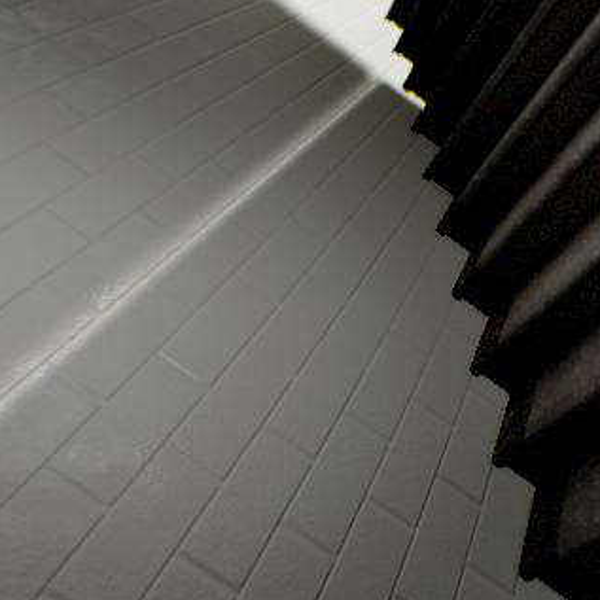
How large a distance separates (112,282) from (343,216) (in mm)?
938

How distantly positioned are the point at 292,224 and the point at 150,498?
1.11 m

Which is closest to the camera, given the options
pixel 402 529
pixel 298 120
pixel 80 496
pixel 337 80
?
pixel 80 496

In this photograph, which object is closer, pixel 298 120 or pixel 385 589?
pixel 385 589

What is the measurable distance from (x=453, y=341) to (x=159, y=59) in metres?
1.52

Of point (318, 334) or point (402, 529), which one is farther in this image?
point (318, 334)

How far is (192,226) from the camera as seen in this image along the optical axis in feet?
6.42

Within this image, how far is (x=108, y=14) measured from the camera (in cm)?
250

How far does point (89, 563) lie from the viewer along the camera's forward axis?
1.23 m

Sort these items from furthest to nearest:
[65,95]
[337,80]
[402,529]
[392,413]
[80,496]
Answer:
[337,80] → [65,95] → [392,413] → [402,529] → [80,496]

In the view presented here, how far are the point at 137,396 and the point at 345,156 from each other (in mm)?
1466

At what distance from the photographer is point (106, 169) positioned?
6.46ft

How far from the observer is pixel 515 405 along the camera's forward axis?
1925mm

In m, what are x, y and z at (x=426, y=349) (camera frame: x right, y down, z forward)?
(0.44, 0.18, 2.03)

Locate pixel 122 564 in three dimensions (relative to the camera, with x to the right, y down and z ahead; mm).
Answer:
(-364, 554, 1246)

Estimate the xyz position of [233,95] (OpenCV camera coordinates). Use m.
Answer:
(-0.24, -0.78, 2.51)

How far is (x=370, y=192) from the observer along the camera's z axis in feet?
8.13

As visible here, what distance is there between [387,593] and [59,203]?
1375 mm

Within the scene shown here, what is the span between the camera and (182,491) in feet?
4.57

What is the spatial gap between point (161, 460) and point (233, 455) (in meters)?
0.18

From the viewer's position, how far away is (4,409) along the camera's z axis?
1372mm

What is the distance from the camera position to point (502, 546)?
5.34ft

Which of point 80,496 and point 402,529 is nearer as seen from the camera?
point 80,496
